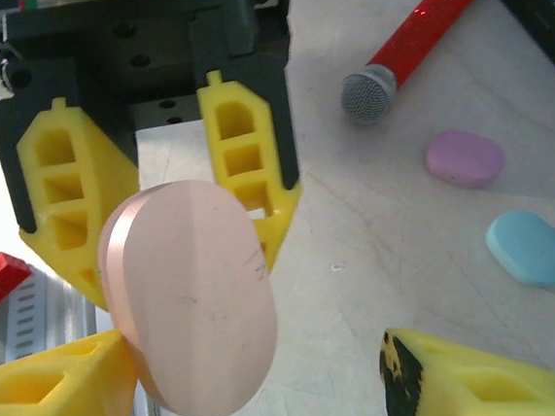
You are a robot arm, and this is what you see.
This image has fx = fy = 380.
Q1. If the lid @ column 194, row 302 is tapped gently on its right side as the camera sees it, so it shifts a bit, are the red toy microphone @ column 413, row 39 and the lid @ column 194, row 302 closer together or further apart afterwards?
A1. further apart

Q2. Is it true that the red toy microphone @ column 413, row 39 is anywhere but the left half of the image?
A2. yes

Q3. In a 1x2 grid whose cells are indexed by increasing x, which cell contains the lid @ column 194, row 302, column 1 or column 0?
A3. column 0

